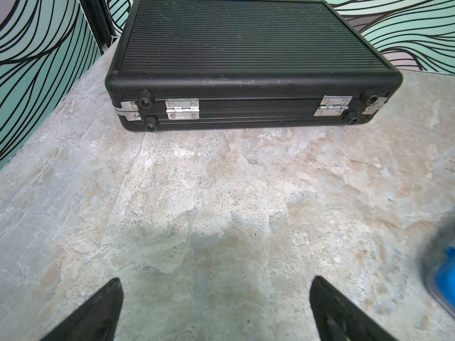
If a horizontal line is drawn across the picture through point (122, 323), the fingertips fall above it.
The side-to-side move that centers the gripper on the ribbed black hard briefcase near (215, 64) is 0.001 meters left.
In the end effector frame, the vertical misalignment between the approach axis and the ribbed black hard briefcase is 0.093 meters up.
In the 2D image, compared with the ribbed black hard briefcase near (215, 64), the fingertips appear lower.
